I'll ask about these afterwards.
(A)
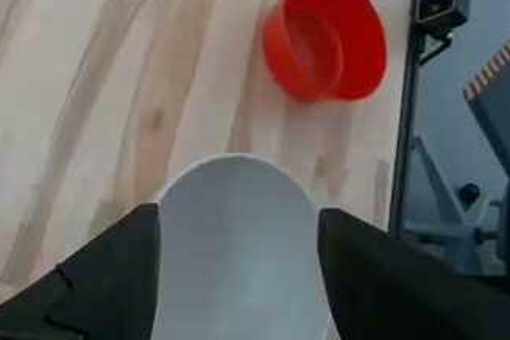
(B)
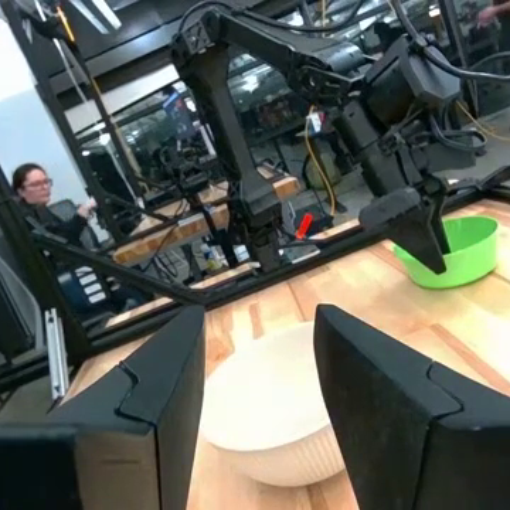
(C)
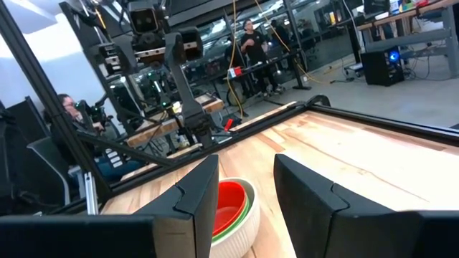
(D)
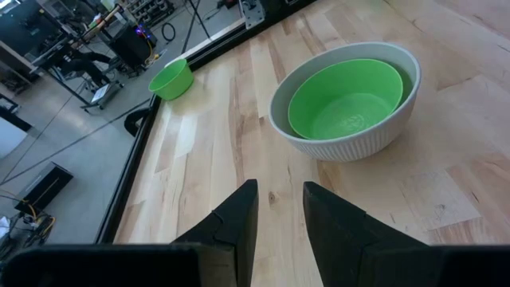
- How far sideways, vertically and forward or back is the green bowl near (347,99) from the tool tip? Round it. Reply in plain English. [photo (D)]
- The end effector reaches the green bowl near (347,99) with its fingertips after moving 0.10 metres to the right, 0.00 metres up and 0.23 metres forward.
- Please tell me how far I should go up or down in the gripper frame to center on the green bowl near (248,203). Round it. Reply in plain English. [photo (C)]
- Aligning the fingers with the green bowl near (248,203), as seen in the wrist camera, takes a vertical move of 0.16 metres down.
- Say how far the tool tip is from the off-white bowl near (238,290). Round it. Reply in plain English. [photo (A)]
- The off-white bowl near (238,290) lies roughly 0.30 metres from the fingertips.
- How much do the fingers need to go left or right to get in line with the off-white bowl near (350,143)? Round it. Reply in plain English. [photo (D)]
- The arm's lateral step to align the jaws with the off-white bowl near (350,143) is 0.08 metres to the right.
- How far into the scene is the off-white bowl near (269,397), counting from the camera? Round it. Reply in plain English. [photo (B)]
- From the lens, the off-white bowl near (269,397) is about 0.41 metres away.
